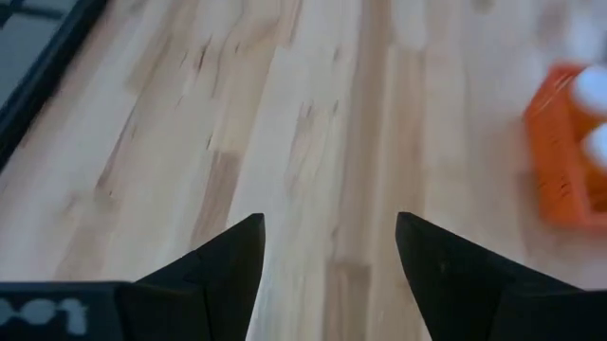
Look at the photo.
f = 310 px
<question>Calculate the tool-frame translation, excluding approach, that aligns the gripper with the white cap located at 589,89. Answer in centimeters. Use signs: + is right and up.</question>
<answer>22.8, 3.4</answer>
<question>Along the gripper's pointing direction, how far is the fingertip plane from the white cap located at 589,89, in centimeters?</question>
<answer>16.9</answer>
